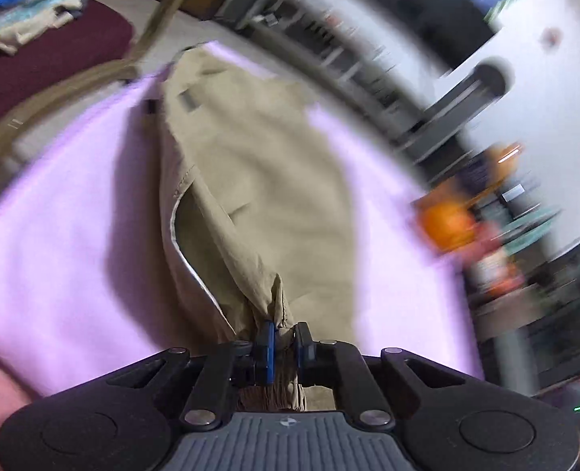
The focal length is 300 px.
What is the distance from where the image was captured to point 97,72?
246 mm

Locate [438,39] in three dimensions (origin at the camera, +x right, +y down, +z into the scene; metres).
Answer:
(1.163, -1.582, 1.780)

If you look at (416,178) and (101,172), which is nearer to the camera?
(101,172)

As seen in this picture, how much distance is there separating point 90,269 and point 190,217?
7.8 cm

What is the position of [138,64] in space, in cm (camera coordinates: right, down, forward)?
(-20.5, -23.8, 32.2)

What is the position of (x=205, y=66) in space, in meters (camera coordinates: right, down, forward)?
(-0.120, -0.247, 0.373)

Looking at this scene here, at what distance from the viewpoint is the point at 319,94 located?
1.987 meters

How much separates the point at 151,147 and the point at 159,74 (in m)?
0.155

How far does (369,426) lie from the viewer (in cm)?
5.2

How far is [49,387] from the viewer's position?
106 mm

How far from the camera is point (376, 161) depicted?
62.7 centimetres

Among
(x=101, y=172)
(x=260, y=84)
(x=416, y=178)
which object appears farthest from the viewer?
(x=416, y=178)

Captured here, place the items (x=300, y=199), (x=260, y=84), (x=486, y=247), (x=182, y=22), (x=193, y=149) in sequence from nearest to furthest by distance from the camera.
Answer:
(x=193, y=149) < (x=300, y=199) < (x=260, y=84) < (x=486, y=247) < (x=182, y=22)

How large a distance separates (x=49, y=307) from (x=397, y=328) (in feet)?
1.153

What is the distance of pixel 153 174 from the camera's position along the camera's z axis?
0.782 feet

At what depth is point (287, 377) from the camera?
0.410 feet

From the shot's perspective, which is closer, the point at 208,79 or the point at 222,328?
the point at 222,328

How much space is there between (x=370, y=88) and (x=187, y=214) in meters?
2.430

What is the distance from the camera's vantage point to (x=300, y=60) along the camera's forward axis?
79.94 inches

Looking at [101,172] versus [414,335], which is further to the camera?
[414,335]

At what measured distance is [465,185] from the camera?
0.554 metres

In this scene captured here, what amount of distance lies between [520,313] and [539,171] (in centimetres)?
279.0

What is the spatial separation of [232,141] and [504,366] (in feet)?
2.628
